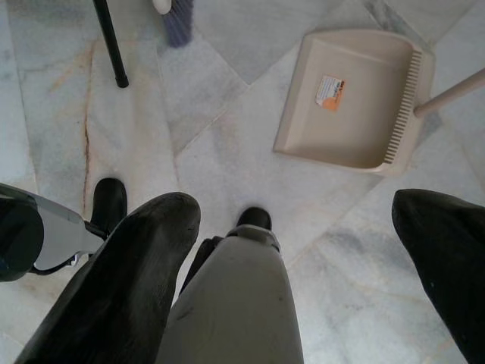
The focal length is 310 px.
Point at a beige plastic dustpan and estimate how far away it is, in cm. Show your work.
Pixel: (356, 128)
Edge pixels: (365, 171), (399, 35)
Size in pixels = sqrt((399 - 365)^2 + (171 - 35)^2) = 140 px
True size ≈ 25.5 cm
Distance = focal length * true size / size in pixels = 310 * 25.5 / 140 = 56.5 cm
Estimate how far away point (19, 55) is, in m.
0.665
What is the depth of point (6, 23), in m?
0.666
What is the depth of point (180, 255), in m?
0.089
